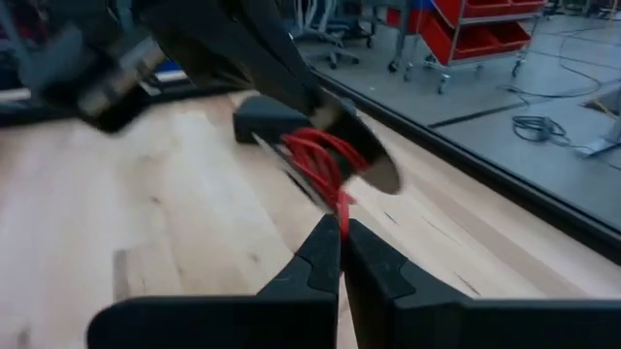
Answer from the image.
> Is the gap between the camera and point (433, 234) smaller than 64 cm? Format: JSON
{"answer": true}
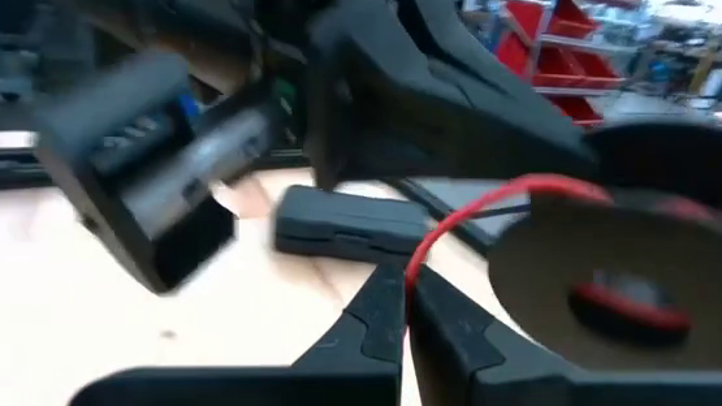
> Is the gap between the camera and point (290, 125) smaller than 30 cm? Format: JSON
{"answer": true}
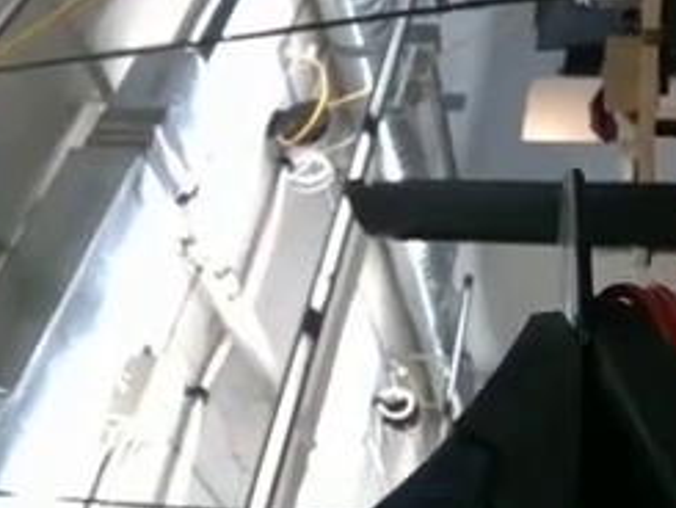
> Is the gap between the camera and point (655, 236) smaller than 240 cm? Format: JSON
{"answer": true}
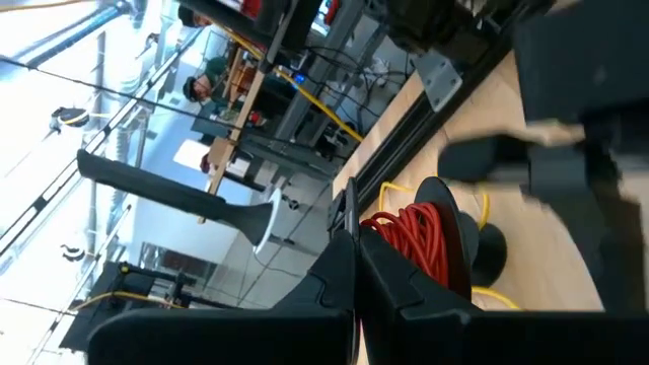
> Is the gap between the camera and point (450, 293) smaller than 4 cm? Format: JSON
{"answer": false}
